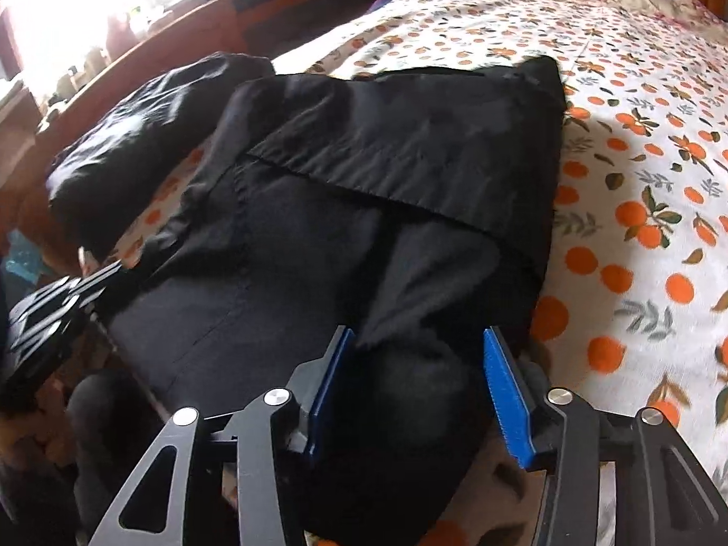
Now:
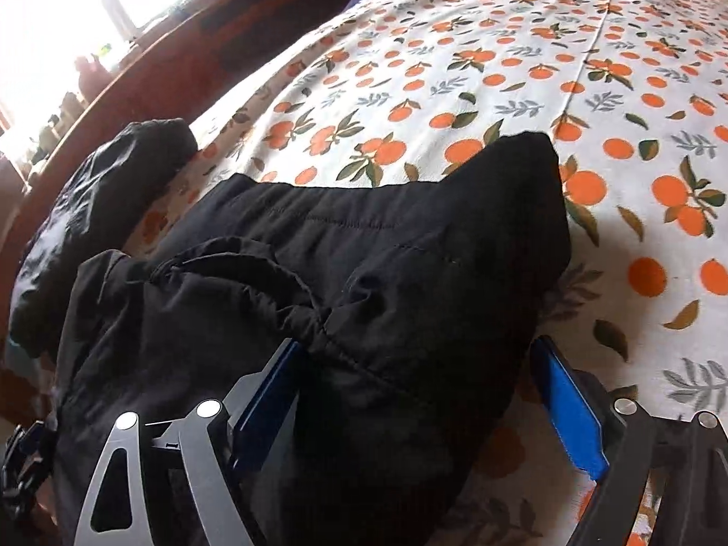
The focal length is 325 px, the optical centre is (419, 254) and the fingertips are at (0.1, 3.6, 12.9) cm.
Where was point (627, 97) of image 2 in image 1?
[601, 80]
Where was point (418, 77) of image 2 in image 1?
[466, 58]
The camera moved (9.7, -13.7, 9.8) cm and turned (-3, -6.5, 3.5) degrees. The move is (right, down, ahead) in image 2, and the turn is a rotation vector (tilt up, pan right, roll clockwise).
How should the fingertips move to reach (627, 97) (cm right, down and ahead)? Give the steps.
Match in image 1: (601, 80)
Lens distortion: too large to triangulate
Depth ≈ 19.4 cm
Right of the camera ≈ 16.3 cm
Down from the camera ≈ -12.3 cm
Offset = (right, down, depth) - fingertips = (16.3, -12.3, 19.4) - (0.1, 3.6, 12.9) = (16.2, -15.9, 6.5) cm
Between the fingers? no
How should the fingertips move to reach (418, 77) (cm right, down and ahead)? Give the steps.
Match in image 1: (466, 58)
Lens distortion: too large to triangulate
Depth ≈ 28.5 cm
Right of the camera ≈ -0.1 cm
Down from the camera ≈ -17.3 cm
Offset = (right, down, depth) - fingertips = (-0.1, -17.3, 28.5) - (0.1, 3.6, 12.9) = (-0.2, -20.9, 15.6) cm
Between the fingers? no
